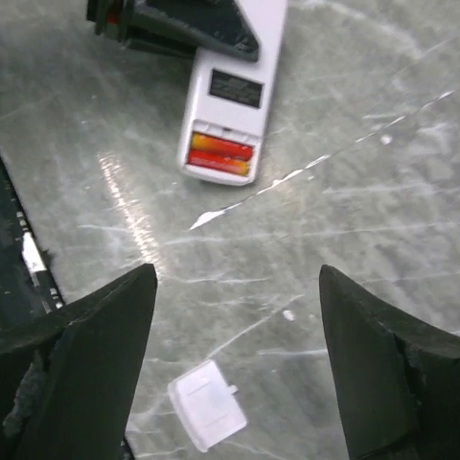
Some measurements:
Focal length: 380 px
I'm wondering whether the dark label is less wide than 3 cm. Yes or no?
yes
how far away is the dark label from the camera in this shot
Maybe 23.9 cm.
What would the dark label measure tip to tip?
It comes to about 3.4 cm.
